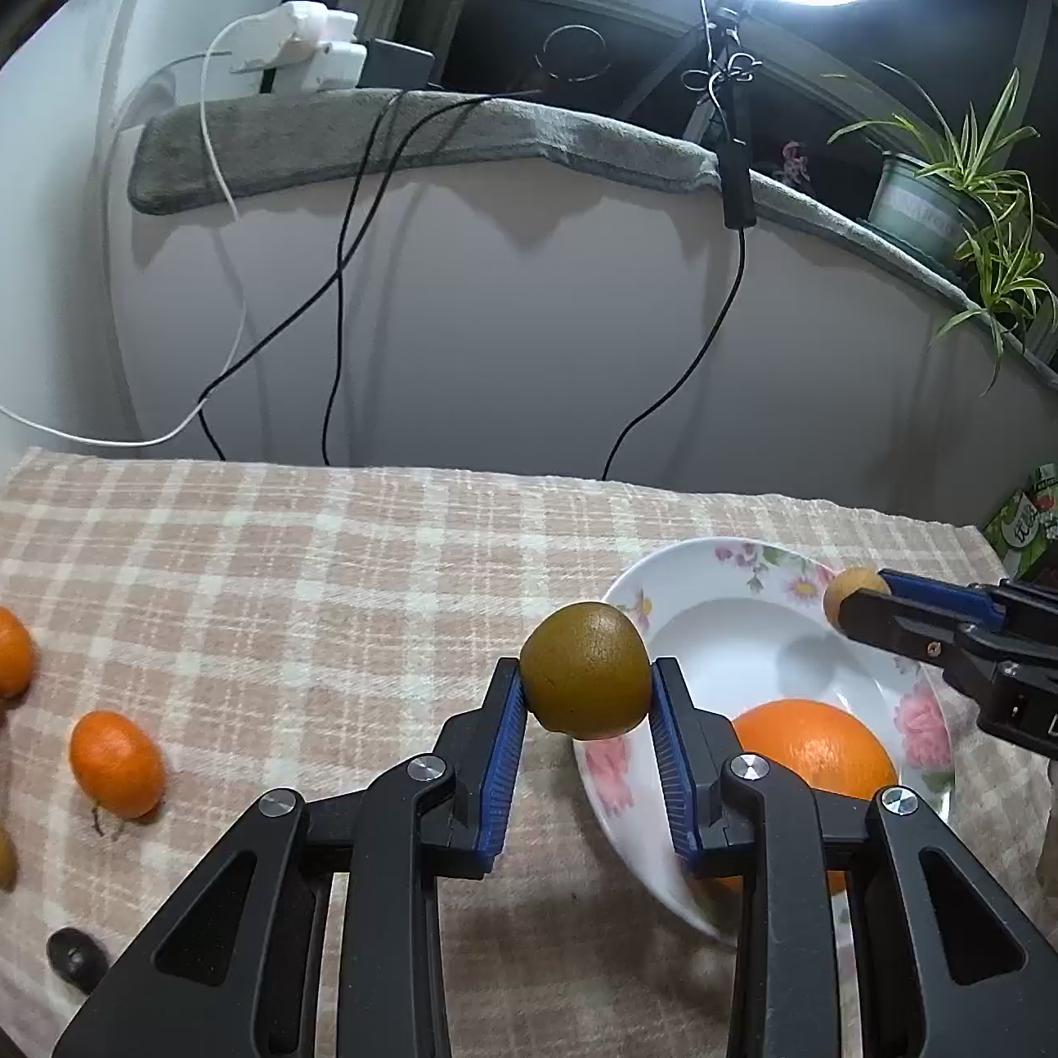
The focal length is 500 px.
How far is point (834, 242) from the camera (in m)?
0.324
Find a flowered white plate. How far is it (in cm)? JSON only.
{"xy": [680, 589], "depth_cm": 20.9}
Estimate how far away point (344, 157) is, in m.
0.227
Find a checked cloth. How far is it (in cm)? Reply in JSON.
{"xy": [312, 573], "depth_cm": 19.1}
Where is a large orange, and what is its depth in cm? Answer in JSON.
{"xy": [815, 749], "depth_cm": 11.3}
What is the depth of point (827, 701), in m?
0.209
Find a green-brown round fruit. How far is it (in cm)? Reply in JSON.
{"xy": [586, 671], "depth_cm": 10.5}
